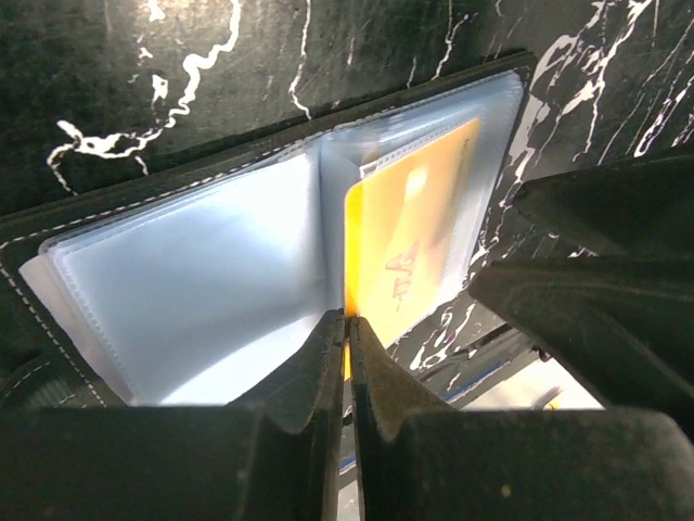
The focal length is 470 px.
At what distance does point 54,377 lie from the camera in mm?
116

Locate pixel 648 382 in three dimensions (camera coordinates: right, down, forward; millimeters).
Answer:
(86, 35, 131)

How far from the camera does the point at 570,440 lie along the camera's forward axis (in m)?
0.03

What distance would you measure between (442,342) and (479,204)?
0.14 m

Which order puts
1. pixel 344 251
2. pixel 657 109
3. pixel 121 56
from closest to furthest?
1. pixel 121 56
2. pixel 344 251
3. pixel 657 109

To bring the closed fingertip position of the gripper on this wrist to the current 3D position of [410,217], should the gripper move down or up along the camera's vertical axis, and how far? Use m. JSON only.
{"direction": "up", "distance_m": 0.032}

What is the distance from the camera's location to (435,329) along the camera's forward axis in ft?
0.88

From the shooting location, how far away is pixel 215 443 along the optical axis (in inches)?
1.24

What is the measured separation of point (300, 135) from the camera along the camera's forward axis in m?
0.12

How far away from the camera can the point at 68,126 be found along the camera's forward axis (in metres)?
0.08

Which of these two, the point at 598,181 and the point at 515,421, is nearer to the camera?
the point at 515,421

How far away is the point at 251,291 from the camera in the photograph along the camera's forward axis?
5.19 inches

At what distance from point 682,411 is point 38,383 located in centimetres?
17.1

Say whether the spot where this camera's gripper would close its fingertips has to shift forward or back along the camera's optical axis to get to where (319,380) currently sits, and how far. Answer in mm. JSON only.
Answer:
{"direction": "back", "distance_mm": 59}

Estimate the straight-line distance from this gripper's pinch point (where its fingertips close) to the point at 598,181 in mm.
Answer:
102

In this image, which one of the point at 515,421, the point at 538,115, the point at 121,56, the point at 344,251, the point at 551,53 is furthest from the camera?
the point at 538,115

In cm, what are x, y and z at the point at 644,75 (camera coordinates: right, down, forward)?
(13.5, -8.4, 20.9)

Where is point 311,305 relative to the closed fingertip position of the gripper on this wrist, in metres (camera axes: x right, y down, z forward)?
(-0.011, -0.004, 0.004)

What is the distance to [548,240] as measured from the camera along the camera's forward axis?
0.924ft

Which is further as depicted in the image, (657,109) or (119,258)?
(657,109)

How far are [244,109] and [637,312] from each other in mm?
110

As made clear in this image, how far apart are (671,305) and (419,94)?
0.09 meters

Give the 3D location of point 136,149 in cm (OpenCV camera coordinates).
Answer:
(-4.2, -2.2, 9.4)

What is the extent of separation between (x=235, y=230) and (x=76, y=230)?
0.115ft

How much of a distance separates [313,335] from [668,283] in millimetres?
88

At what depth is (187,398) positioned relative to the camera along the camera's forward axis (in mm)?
141

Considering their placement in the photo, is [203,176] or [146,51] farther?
[203,176]
